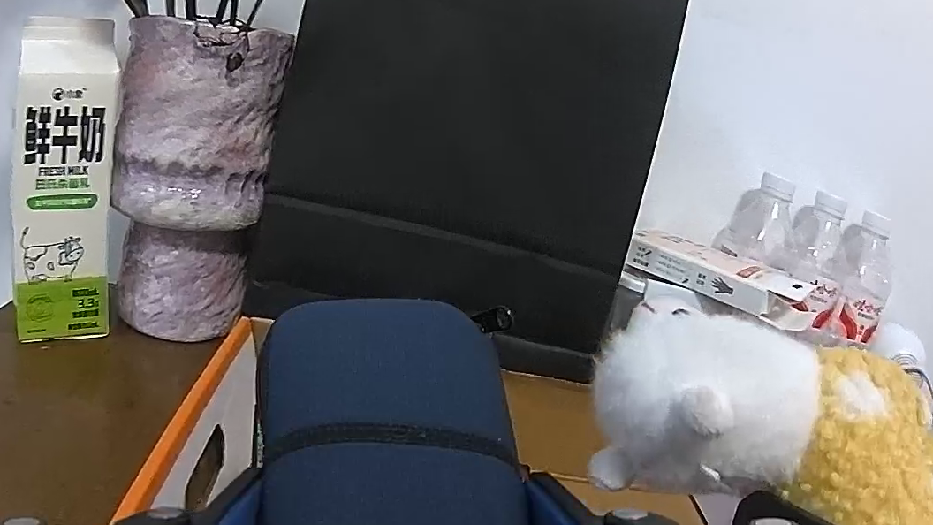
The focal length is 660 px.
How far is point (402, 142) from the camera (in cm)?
43.0
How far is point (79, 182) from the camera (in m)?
0.413
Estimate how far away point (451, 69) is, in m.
0.411
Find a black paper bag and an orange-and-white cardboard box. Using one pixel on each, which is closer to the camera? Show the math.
Black paper bag: at (469, 124), depth ≈ 42.2 cm
Orange-and-white cardboard box: at (204, 447), depth ≈ 29.2 cm
Compare the depths: 29.2 < 42.2
Closer: orange-and-white cardboard box
